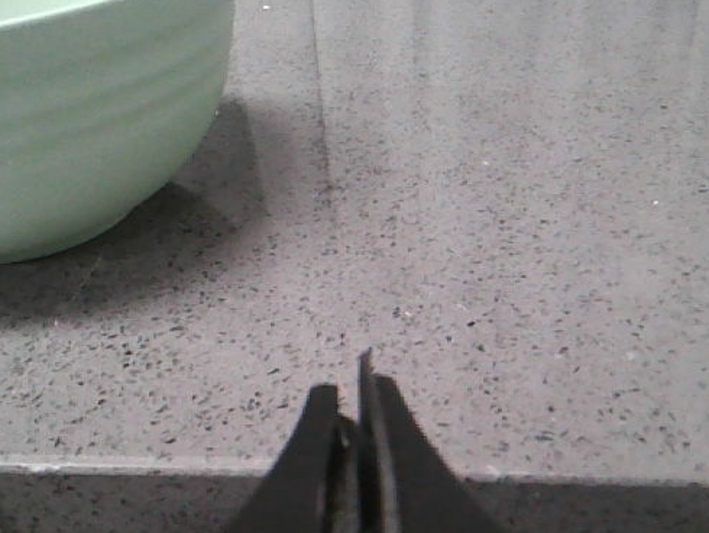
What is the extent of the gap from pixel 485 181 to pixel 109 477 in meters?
0.184

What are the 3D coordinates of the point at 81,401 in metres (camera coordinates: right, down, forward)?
(-0.078, 0.039, 0.205)

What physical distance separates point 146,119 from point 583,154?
188 millimetres

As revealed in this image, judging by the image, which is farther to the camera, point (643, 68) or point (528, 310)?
point (643, 68)

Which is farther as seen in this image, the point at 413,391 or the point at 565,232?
the point at 565,232

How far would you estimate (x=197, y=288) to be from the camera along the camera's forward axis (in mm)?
246

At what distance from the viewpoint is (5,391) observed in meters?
0.210

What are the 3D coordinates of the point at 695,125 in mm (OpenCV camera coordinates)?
(155, -64, 328)

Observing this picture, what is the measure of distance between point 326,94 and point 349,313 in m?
0.191

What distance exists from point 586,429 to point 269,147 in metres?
0.206

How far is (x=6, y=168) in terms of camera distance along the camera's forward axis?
201 millimetres

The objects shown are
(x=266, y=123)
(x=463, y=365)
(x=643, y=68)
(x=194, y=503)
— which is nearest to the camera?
(x=194, y=503)

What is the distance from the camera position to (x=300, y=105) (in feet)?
1.240

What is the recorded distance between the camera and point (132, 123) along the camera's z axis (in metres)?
0.218

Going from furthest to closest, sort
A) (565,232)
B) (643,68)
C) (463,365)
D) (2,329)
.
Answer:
(643,68) → (565,232) → (2,329) → (463,365)

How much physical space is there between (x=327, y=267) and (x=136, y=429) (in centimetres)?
8.8

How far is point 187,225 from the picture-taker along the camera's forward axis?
0.922 feet

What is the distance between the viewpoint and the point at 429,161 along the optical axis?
12.40 inches

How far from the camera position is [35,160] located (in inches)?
8.01

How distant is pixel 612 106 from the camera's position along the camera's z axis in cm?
35.0

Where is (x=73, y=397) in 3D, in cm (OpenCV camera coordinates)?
(-8.1, 3.8, 20.7)

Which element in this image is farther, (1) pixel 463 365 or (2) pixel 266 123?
(2) pixel 266 123

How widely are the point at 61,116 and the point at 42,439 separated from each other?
0.292ft
